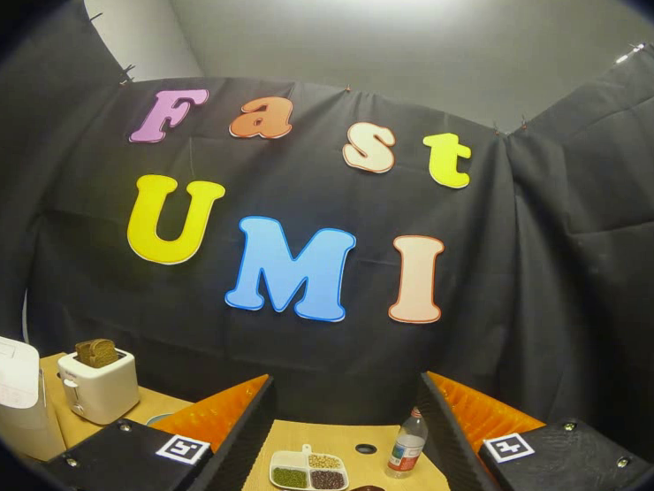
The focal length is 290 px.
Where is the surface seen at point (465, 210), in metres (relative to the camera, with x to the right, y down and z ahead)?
(0.499, -0.147, 0.937)

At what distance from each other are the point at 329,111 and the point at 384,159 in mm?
316

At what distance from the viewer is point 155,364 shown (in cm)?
72.8

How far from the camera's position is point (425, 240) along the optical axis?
0.89 m

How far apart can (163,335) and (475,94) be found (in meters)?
2.53

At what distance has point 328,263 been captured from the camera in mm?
848

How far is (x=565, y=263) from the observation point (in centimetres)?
60.8

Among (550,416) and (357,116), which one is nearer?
(550,416)

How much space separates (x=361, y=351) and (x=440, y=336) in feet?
0.88

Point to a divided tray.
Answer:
(309, 471)

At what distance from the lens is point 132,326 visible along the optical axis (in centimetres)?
74.4

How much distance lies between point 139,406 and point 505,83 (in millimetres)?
2752

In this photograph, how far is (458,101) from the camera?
6.026 feet

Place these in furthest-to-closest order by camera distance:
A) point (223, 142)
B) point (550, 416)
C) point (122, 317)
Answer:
point (223, 142) → point (122, 317) → point (550, 416)

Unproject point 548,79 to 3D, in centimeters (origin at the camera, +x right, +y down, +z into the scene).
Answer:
(153.3, -139.1, 118.9)

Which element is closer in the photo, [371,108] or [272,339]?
[272,339]

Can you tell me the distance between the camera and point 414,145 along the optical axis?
1005mm

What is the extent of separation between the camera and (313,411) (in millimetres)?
728
